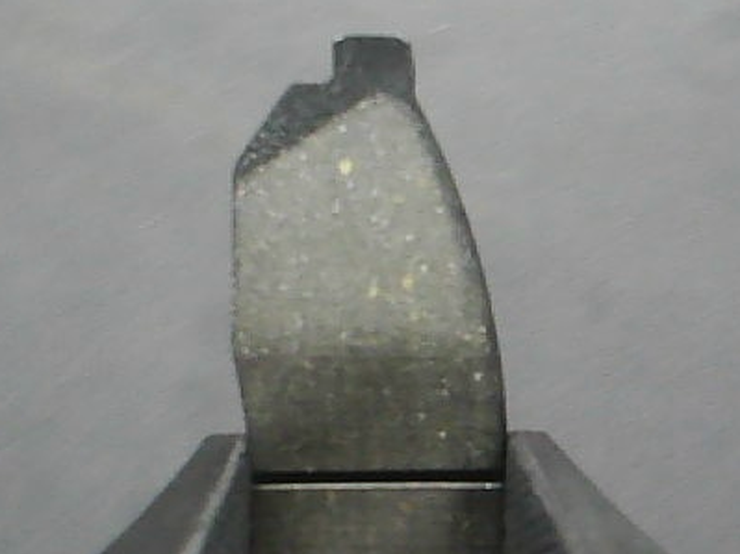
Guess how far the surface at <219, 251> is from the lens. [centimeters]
roughly 41.0 cm
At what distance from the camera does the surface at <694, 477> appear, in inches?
roughly 13.6 in
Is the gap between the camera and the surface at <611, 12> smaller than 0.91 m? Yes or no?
yes
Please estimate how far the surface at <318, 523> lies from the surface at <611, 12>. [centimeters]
roughly 43.9 cm
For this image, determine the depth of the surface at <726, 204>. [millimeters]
roughly 417 mm
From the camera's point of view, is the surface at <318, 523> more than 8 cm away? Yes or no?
yes
